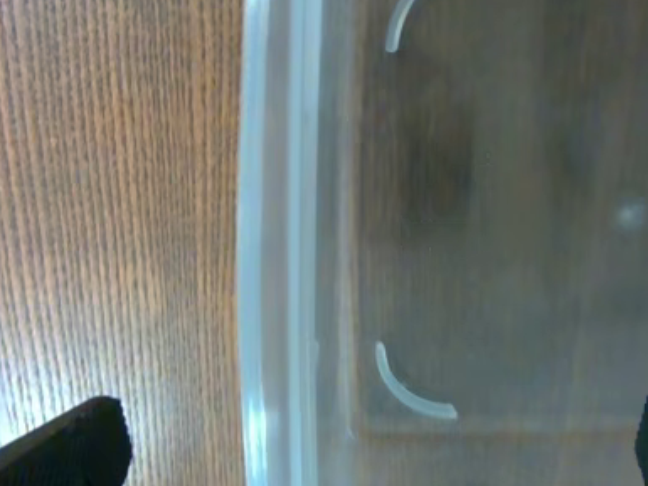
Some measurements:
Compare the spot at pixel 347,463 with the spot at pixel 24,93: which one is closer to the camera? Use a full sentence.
Of the spot at pixel 347,463 and the spot at pixel 24,93, the shallower in depth is the spot at pixel 24,93.
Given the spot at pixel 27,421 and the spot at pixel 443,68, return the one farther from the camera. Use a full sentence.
Depth comparison of the spot at pixel 27,421 and the spot at pixel 443,68: the farther is the spot at pixel 27,421.
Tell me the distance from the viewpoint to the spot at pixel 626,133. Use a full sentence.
In camera coordinates, the spot at pixel 626,133 has a depth of 15 centimeters.
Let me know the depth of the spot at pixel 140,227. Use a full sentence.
The estimated depth of the spot at pixel 140,227 from the camera is 17 centimeters.
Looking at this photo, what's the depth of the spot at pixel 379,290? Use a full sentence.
The distance between the camera and the spot at pixel 379,290 comes out to 17 centimeters.
